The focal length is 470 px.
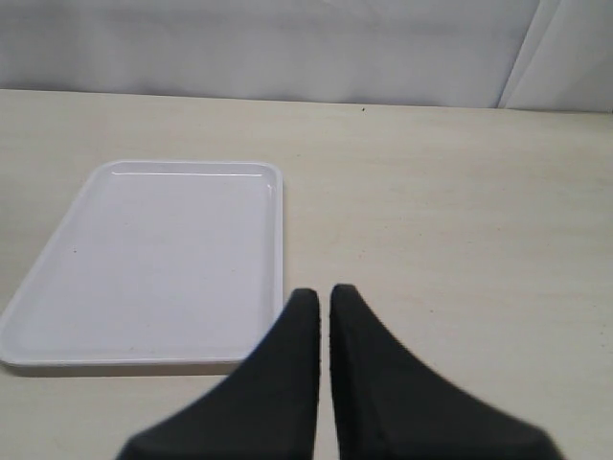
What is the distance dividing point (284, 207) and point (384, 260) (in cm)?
11.6

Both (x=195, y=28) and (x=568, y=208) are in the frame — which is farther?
(x=195, y=28)

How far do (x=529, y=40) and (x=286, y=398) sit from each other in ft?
2.223

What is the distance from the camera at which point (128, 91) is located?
2.298ft

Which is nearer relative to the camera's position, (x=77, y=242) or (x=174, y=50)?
(x=77, y=242)

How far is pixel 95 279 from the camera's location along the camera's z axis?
0.372 meters

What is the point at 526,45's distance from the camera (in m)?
0.629

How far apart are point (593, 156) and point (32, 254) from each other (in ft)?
2.029

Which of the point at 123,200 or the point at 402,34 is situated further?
the point at 402,34

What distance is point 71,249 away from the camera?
1.310ft

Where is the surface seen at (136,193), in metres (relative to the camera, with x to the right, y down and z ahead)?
(-0.169, -0.018, 0.474)

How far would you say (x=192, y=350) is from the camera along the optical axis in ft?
1.059

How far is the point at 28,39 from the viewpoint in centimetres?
65.7

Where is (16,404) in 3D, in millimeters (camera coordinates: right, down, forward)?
(-174, 117, 287)

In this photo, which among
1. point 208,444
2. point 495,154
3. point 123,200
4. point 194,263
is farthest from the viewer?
point 495,154

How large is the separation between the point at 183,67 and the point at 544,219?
1.651ft

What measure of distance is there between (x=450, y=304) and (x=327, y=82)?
1.325 ft

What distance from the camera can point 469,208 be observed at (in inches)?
18.86

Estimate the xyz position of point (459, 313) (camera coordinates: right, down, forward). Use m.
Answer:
(0.117, 0.078, 0.361)

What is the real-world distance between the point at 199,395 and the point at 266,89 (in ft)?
1.582

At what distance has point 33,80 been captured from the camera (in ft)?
2.278

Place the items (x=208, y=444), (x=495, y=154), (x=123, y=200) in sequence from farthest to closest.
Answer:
(x=495, y=154)
(x=123, y=200)
(x=208, y=444)

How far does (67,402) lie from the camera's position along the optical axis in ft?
0.953
